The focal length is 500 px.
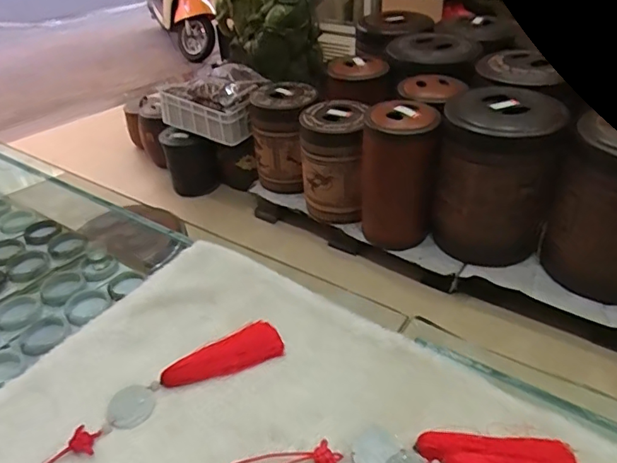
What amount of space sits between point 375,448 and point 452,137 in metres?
1.308

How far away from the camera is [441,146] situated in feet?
5.350

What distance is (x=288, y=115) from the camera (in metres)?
2.124

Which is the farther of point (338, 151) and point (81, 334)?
point (338, 151)

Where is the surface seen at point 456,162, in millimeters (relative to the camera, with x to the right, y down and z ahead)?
(481, -225, 1625)

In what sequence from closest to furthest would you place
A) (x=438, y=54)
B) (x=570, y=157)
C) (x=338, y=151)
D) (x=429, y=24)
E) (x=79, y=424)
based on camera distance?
(x=79, y=424)
(x=570, y=157)
(x=338, y=151)
(x=438, y=54)
(x=429, y=24)

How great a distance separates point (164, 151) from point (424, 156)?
1.425 meters

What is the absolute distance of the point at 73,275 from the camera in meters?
0.869

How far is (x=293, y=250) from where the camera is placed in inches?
88.08

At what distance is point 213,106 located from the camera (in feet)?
7.331

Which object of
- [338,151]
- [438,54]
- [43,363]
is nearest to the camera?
[43,363]

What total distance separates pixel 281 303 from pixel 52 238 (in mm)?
564

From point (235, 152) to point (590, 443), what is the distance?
2067 mm

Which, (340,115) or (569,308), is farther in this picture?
(340,115)

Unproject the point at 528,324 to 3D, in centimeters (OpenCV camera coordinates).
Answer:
(74.9, 31.7, 170.4)

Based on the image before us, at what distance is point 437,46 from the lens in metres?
2.079

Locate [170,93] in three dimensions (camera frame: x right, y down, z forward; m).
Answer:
(-0.656, -0.656, 2.379)

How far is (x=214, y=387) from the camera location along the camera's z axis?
1.808 ft

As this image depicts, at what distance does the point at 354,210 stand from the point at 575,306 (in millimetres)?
838

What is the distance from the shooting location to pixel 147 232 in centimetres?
94.8

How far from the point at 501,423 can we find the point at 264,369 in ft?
0.829

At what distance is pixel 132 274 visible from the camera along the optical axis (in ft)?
2.875

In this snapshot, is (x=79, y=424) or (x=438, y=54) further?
(x=438, y=54)
